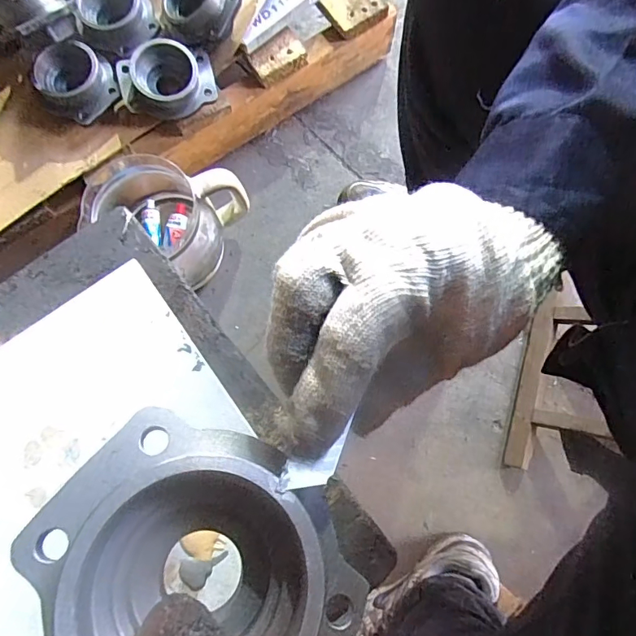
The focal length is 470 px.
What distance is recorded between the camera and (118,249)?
1.500ft

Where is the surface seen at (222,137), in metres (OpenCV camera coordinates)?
(-0.151, -0.286, 0.741)

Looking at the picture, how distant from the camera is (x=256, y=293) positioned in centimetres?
73.6

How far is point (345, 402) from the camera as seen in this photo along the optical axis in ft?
0.535

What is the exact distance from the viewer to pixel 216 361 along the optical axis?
0.437m

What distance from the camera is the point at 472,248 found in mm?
169

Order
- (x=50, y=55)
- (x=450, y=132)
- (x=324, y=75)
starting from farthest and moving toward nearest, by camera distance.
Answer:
(x=324, y=75) → (x=50, y=55) → (x=450, y=132)

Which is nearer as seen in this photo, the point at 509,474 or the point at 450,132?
the point at 450,132

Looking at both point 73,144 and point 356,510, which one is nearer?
point 356,510

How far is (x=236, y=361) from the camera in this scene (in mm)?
444

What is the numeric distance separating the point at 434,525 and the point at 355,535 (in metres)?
0.315

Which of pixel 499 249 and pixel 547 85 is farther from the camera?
pixel 547 85

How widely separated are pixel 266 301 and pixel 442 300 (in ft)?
1.911

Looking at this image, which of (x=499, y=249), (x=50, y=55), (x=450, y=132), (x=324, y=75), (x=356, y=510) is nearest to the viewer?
(x=499, y=249)

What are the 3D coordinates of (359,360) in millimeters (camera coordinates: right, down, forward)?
(14, 14, 159)

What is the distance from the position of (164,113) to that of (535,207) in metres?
0.582

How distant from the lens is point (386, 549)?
41.1cm

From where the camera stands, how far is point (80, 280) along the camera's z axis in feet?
1.487

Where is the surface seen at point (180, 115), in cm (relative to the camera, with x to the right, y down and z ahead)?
(-19.1, -27.9, 64.9)

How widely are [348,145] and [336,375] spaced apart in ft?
2.308

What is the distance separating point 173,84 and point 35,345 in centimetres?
43.1

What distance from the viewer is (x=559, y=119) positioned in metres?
0.202
